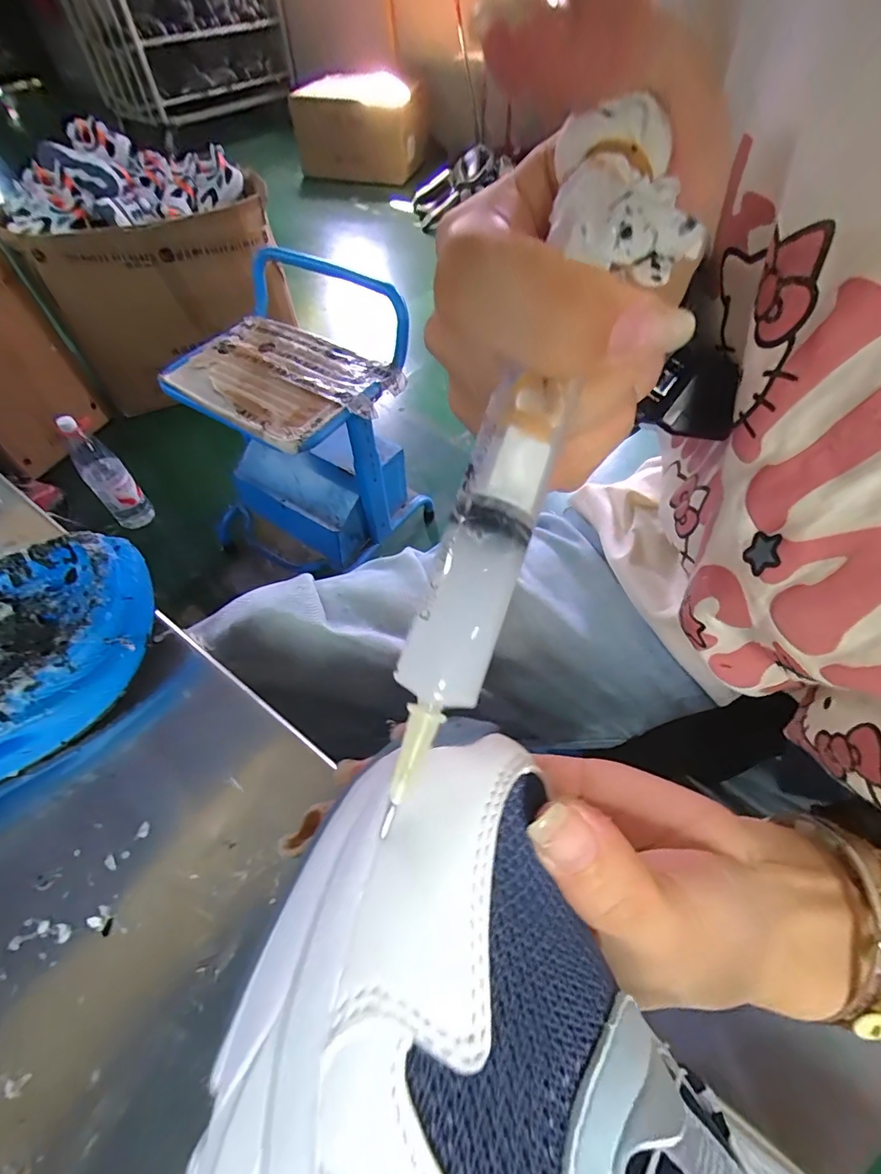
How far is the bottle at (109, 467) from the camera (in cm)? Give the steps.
Endpoints: (59, 417), (146, 526)
Actual size ≈ 35.1 cm
Size in the image = √((146 - 59)² + (526 - 417)²) = 139 px
Focal length ≈ 480 px
Depth = focal length · actual size / size in the image = 480 · 35.1 / 139 = 121.2 cm
